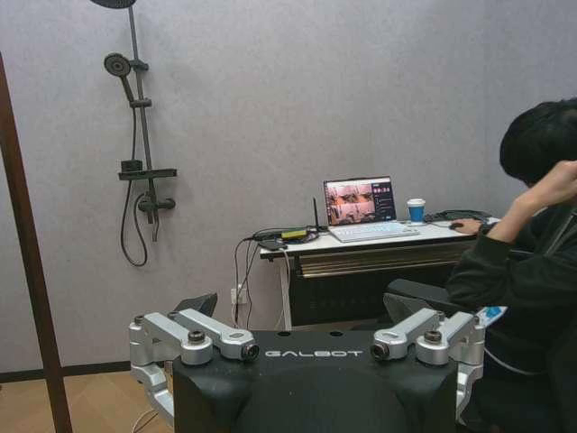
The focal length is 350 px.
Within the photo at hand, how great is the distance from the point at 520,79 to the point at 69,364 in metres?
2.752

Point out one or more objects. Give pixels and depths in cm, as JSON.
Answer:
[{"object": "rack post", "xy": [27, 271], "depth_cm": 112.4}]

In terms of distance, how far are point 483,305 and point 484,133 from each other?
1.442 metres

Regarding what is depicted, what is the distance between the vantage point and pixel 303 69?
1831 millimetres

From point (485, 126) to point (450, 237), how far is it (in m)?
0.833

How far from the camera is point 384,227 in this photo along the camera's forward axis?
5.363 feet

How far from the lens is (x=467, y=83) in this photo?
6.094 ft

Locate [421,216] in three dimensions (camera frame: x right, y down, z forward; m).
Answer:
(0.676, -0.009, 1.742)

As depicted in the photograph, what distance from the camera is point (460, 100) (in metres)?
1.868

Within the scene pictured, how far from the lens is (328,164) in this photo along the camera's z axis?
6.219 feet

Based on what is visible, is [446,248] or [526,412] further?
[446,248]

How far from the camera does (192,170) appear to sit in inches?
74.09

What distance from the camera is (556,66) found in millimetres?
1392

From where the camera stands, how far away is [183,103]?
183.9 centimetres

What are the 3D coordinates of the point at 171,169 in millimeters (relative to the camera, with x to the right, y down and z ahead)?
(-574, -253, 1799)

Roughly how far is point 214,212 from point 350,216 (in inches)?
28.58

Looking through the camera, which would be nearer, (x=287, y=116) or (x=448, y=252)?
(x=448, y=252)

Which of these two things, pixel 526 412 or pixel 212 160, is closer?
pixel 526 412
